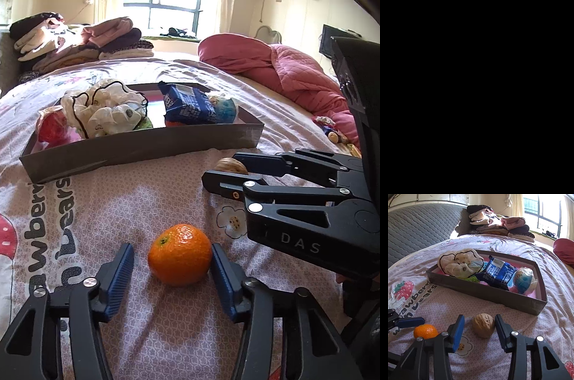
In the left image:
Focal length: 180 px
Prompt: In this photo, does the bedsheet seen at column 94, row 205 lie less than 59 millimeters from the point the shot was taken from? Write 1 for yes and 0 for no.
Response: 0

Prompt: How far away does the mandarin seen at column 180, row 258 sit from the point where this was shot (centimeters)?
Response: That's 9.4 centimeters.

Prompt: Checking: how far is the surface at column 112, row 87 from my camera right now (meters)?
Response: Estimated at 0.173 meters.

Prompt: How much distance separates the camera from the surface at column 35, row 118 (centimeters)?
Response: Looks like 23.9 centimeters.

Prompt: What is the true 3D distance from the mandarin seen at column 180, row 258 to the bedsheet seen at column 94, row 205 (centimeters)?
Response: Straight line: 8.5 centimeters.

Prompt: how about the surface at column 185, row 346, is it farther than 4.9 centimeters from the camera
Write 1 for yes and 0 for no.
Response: 1

